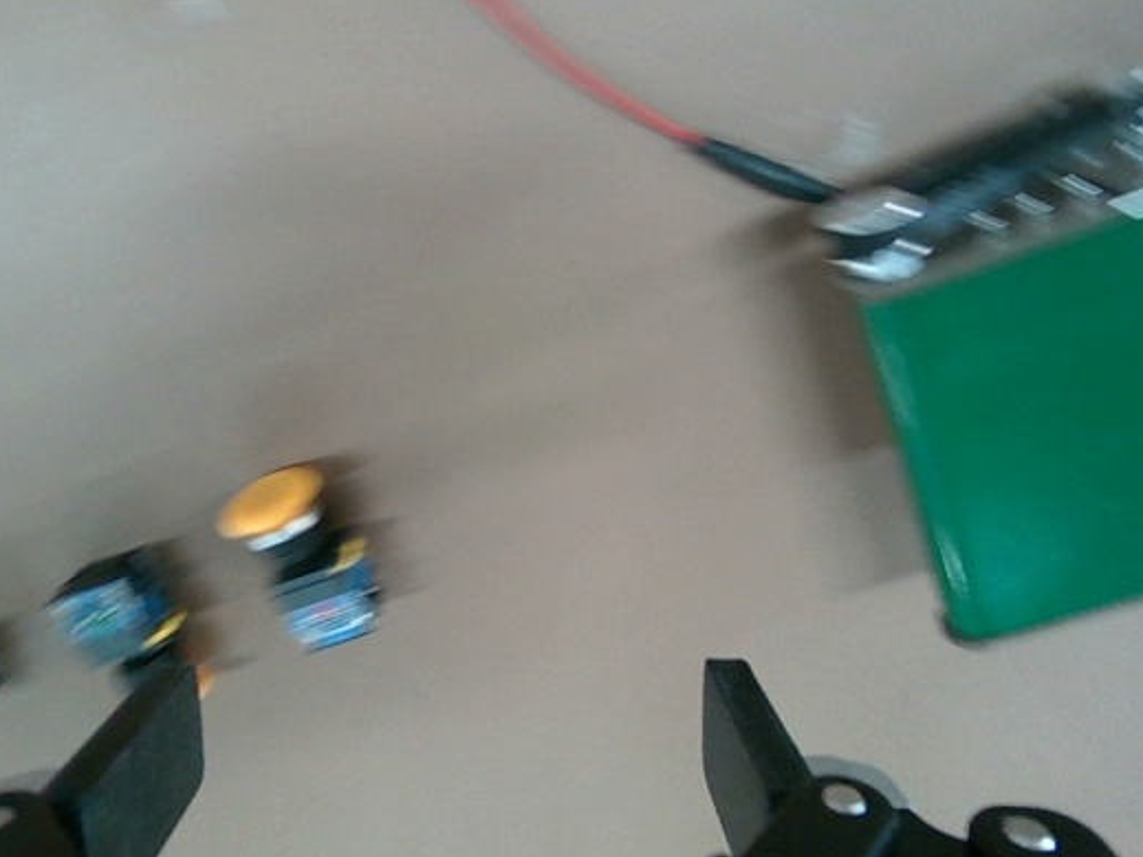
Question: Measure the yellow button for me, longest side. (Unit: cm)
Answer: 4.8 cm

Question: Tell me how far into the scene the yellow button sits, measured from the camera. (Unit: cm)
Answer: 35.9 cm

